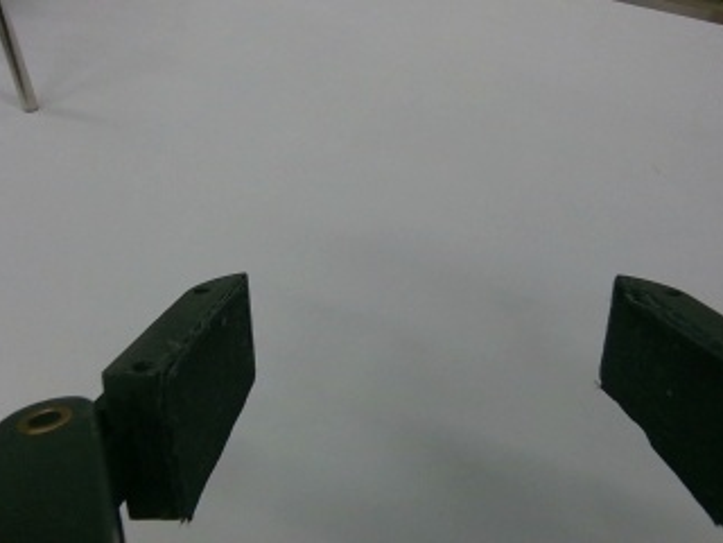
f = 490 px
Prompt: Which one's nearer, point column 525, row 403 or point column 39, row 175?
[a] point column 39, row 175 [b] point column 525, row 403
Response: [b]

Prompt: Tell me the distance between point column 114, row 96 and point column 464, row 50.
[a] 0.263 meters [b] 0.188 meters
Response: [b]

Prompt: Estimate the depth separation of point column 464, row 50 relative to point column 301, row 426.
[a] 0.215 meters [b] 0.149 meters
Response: [b]

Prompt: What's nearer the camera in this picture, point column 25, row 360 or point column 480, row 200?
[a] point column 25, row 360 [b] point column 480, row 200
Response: [a]

